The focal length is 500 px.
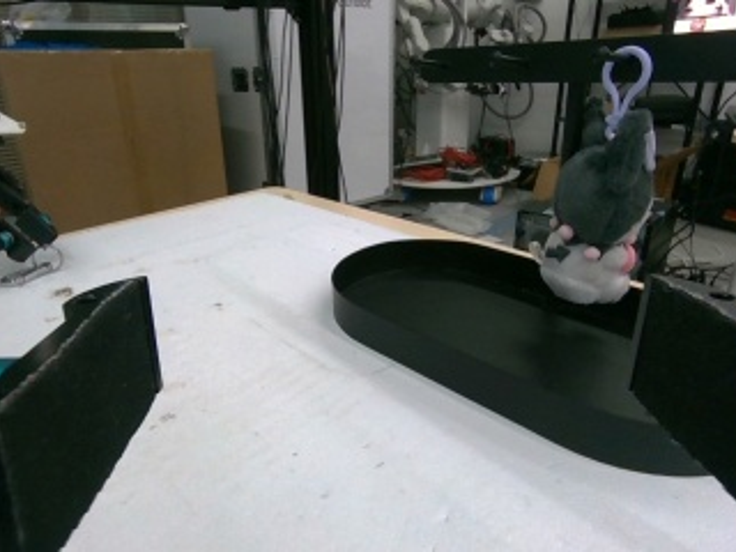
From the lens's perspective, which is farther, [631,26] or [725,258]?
[631,26]

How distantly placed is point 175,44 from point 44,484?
2336mm

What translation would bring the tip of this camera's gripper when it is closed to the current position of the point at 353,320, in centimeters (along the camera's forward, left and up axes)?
(24.5, 1.3, -2.6)

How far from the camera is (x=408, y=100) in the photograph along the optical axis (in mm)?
3188

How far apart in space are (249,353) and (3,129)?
339mm

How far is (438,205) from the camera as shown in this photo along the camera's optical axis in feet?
9.868

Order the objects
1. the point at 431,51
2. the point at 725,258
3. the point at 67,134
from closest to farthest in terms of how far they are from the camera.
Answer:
1. the point at 431,51
2. the point at 67,134
3. the point at 725,258

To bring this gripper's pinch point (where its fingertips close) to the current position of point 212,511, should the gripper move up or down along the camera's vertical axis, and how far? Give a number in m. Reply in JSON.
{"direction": "down", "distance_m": 0.102}

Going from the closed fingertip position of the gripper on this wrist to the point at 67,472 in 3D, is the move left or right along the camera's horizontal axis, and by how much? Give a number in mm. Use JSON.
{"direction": "left", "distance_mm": 41}

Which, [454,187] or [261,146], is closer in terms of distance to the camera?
[261,146]

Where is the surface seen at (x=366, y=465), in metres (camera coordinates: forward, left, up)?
(0.252, 0.001, -0.096)

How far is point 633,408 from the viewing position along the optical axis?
29.2 centimetres

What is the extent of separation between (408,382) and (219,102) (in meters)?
2.436

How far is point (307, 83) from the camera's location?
147.0cm

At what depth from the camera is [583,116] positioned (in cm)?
33.4

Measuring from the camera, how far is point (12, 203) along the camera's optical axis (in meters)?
0.477

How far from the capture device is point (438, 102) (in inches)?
124.11

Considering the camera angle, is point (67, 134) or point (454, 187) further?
point (454, 187)

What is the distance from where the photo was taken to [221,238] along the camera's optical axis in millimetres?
580

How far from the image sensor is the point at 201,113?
2028 mm

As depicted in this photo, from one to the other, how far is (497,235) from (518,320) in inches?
86.95

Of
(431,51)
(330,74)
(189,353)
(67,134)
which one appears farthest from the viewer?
(67,134)

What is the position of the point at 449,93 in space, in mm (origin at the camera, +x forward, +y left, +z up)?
(3138, -503, 1139)

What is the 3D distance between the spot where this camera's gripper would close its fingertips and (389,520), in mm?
150

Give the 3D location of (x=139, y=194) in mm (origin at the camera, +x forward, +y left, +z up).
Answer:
(1952, 920, 329)

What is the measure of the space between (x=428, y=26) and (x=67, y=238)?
8.674 feet

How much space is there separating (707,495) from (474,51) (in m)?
0.299
